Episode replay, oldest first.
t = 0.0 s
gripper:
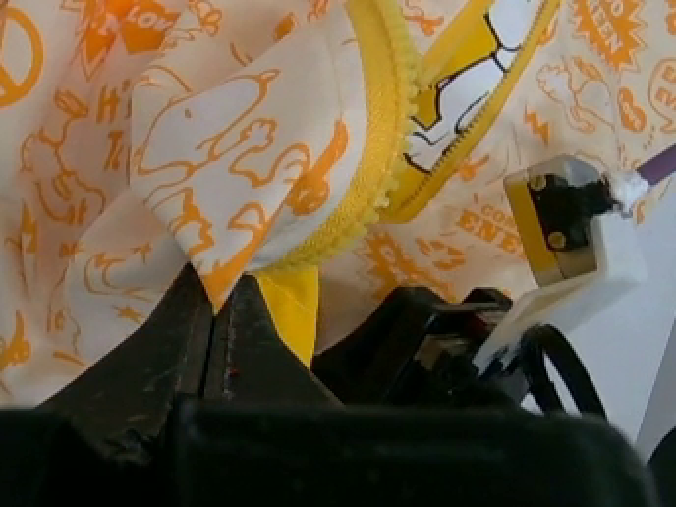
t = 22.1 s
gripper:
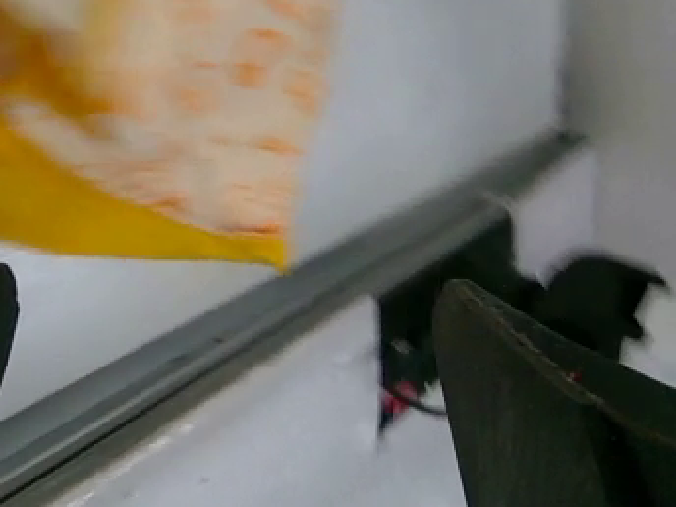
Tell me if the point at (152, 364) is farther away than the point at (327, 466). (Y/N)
N

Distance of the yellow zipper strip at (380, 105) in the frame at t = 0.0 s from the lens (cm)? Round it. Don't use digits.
fourteen centimetres

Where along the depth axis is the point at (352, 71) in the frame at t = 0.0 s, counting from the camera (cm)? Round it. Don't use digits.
fifteen centimetres

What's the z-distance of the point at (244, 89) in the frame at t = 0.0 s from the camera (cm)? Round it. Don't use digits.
fifteen centimetres

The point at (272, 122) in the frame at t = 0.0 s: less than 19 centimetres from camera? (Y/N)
Y

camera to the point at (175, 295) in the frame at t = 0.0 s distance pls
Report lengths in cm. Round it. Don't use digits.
twelve centimetres

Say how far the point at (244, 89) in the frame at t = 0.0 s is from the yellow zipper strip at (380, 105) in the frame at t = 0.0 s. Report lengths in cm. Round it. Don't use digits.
three centimetres

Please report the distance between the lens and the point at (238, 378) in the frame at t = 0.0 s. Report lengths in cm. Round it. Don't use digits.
nine centimetres

